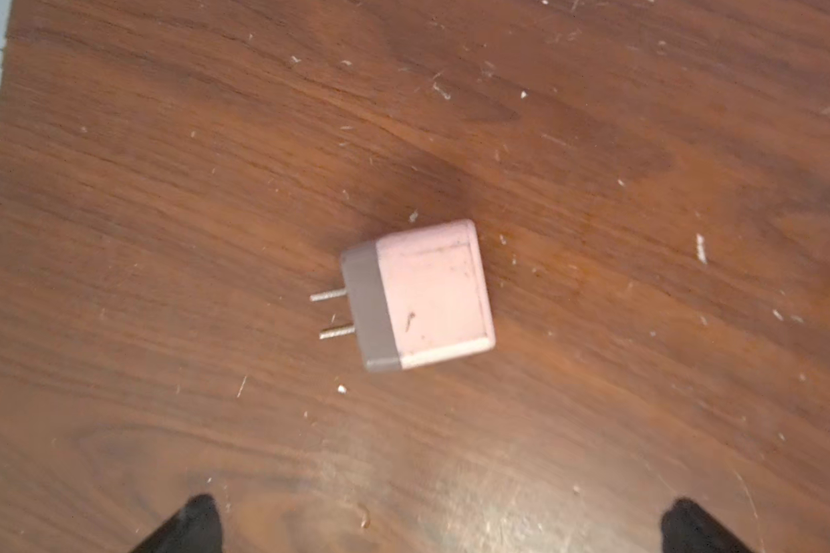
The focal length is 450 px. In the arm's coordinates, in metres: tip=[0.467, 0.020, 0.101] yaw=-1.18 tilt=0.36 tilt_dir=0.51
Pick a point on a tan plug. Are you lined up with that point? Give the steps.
Tan plug: pixel (423, 297)
Going straight down, the gripper lands at: (445, 355)
Offset right in the picture ≈ -0.007 m
Offset up in the picture ≈ 0.028 m
Picture right, in the arm's axes = (cos(yaw), sin(yaw)) = (cos(-1.18), sin(-1.18)) = (0.381, -0.925)
Picture up, in the arm's axes = (-sin(yaw), cos(yaw)) = (0.925, 0.381)
Move = offset right * picture right + offset up * picture up = -0.007 * (0.381, -0.925) + 0.028 * (0.925, 0.381) = (0.023, 0.017) m
New position = tip + move = (0.467, 0.020) + (0.023, 0.017) = (0.490, 0.037) m
Distance to move = sqrt(0.023^2 + 0.017^2) = 0.029 m
Lined up (within 0.02 m)? 0.029 >= 0.02, so no
